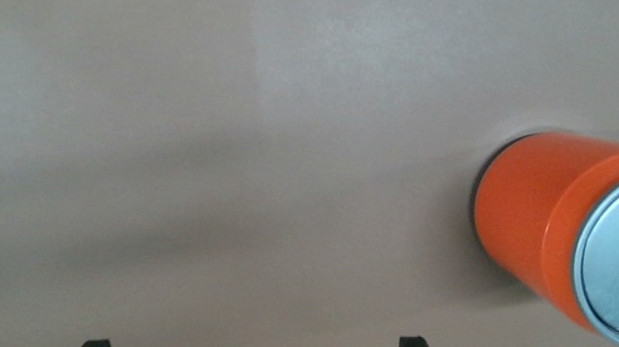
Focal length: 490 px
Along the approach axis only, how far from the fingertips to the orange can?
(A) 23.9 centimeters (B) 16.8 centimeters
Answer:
A
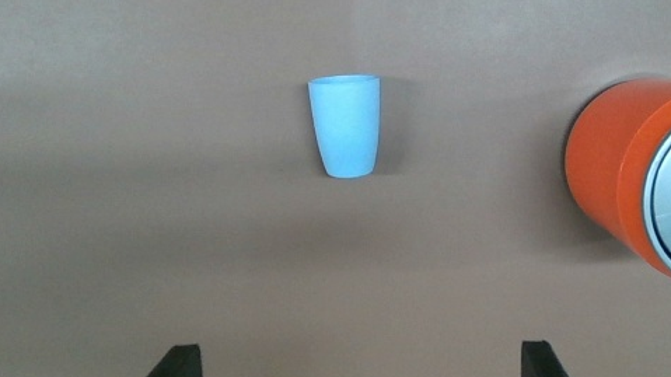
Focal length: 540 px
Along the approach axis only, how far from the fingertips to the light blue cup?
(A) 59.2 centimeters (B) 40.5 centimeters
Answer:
B
